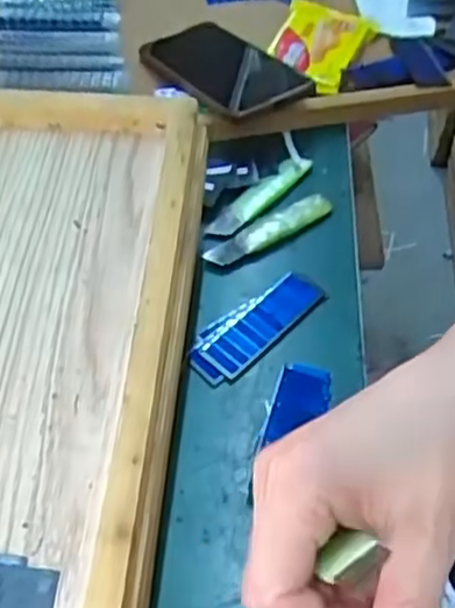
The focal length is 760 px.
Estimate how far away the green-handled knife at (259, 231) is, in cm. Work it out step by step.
Edge pixels: (207, 262), (329, 200)
True span across the line of sight ≈ 9.8 cm
Apparent span = sqrt((329 - 207)^2 + (262 - 200)^2) = 137 px
Distance from the camera = focal length * true span / apparent span = 760 * 9.8 / 137 = 54.4 cm
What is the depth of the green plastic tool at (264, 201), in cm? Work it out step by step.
Edge pixels: (211, 236), (307, 158)
True span across the line of sight ≈ 9.2 cm
Apparent span = sqrt((307 - 211)^2 + (236 - 158)^2) = 124 px
Distance from the camera = focal length * true span / apparent span = 760 * 9.2 / 124 = 56.4 cm
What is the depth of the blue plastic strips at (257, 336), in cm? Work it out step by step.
Edge pixels: (198, 374), (305, 277)
True span across the line of sight ≈ 9.4 cm
Apparent span = sqrt((305 - 198)^2 + (374 - 277)^2) = 144 px
Distance from the camera = focal length * true span / apparent span = 760 * 9.4 / 144 = 49.6 cm
